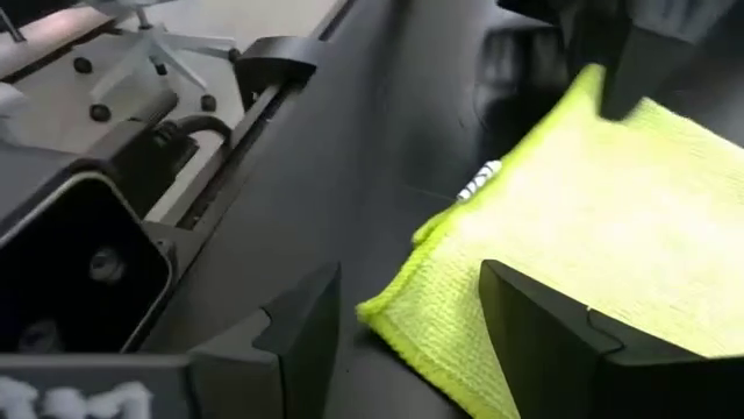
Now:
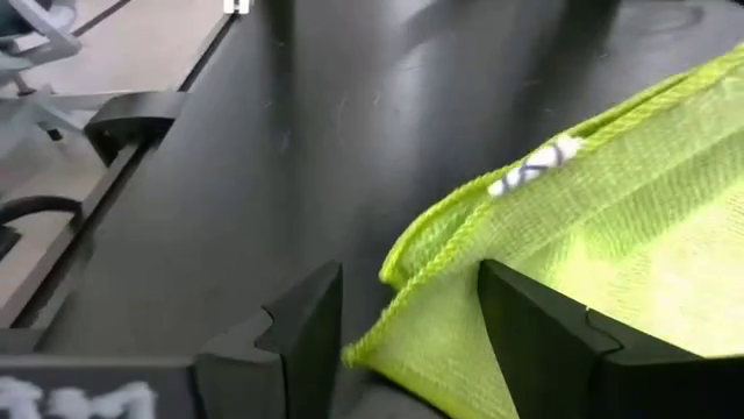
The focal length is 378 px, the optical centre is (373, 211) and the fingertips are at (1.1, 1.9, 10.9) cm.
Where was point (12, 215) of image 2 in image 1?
[192, 128]
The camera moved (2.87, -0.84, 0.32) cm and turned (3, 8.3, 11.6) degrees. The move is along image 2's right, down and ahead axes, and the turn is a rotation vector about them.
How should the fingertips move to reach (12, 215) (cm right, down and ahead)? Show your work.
In image 1: (192, 128)
Lens distortion: small
Corrected for the turn = (192, 128) rotated by (-3, -8.3, -11.6) degrees = (109, 189)
Disparity in x = 109 - 12 = 97 px
Pixels from centre = 109 - 373 = -264 px
Depth = (focal length * move right - pixels from centre * move ahead) / disparity = (378 * 2.87 - (-264) * 0.32) / 97 = (1084.86 - (-84.48)) / 97 = 1169.34 / 97 = 12.1 cm
Right of the camera = (x - centre x) * depth / focal length = (12 - 373) * 12.1 / 378 = -11.6 cm
Down from the camera = (y - centre y) * depth / focal length = (215 - 211) * 12.1 / 378 = 0.1 cm
Offset = (right, down, depth) - fingertips = (-11.6, 0.1, 12.1) - (1.1, 1.9, 10.9) = (-12.7, -1.8, 1.2) cm
Between the fingers? no
